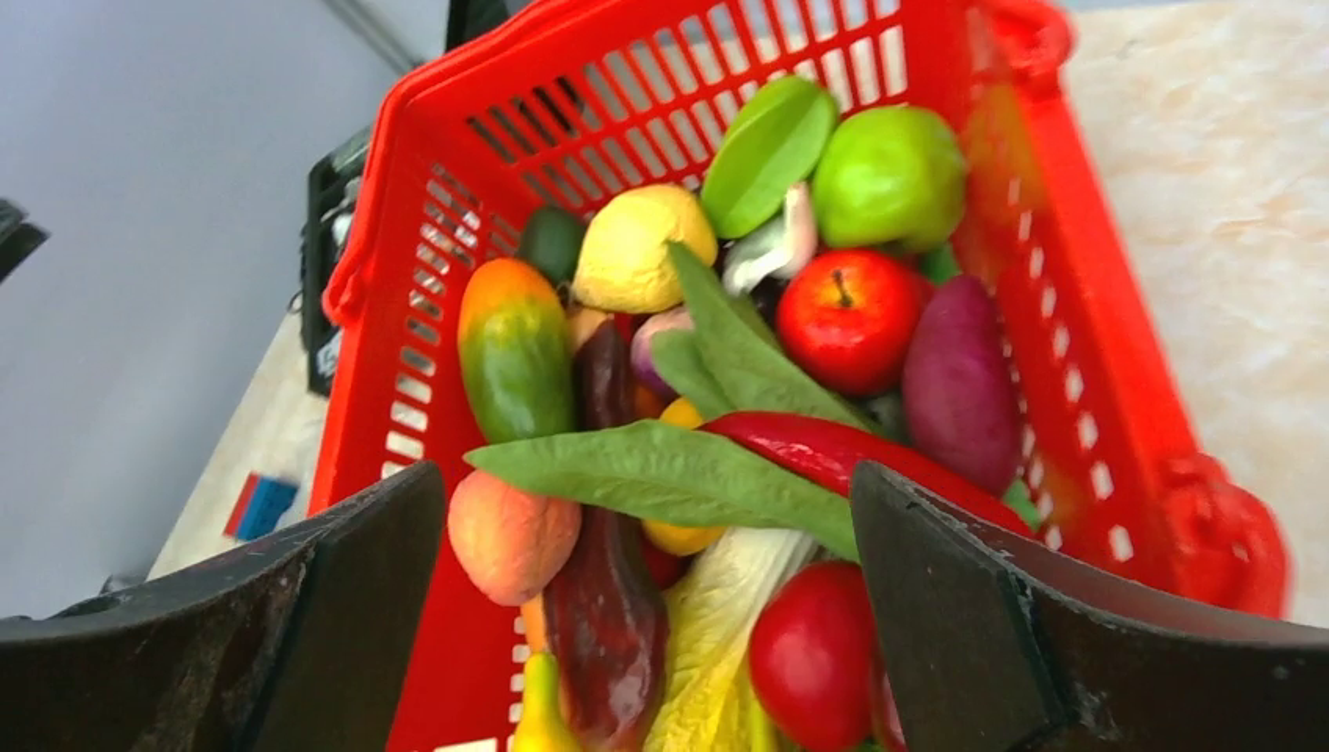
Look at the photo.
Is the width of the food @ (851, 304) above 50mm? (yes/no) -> yes
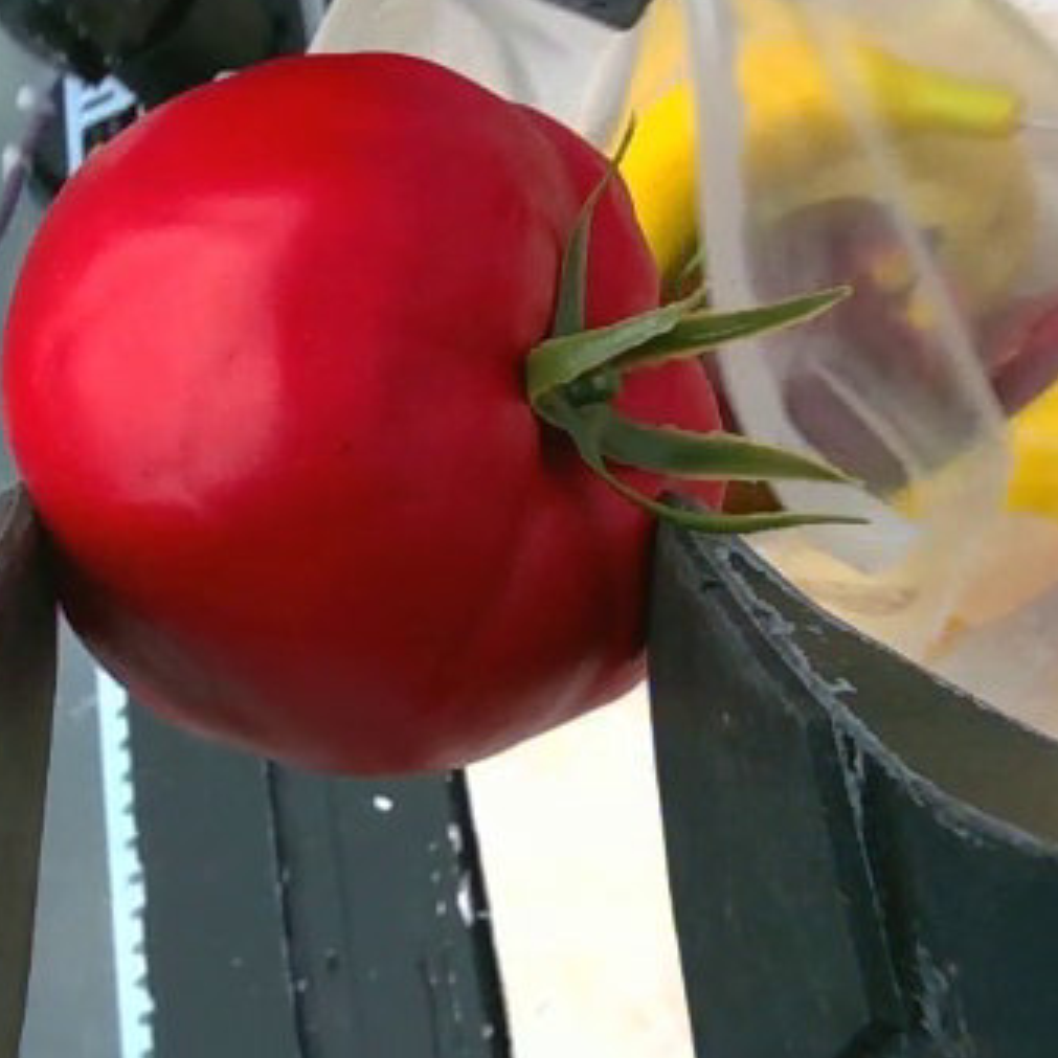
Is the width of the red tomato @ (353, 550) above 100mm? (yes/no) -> no
